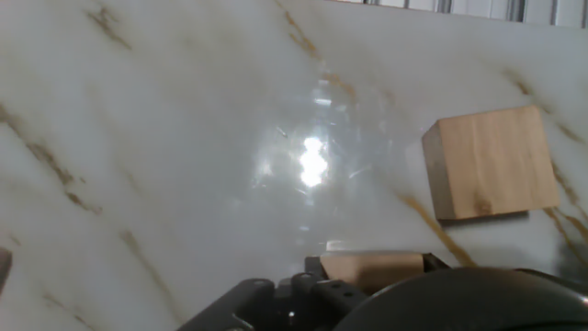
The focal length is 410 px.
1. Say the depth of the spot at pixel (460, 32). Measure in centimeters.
26.0 cm
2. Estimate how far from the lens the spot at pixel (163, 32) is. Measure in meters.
0.279 m
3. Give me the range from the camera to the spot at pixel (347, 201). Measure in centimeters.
25.6 cm
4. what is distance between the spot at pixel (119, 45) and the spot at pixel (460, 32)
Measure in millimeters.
222 mm
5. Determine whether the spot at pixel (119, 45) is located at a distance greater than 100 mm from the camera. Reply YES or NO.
YES
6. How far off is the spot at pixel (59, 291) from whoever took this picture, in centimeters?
26.5 cm
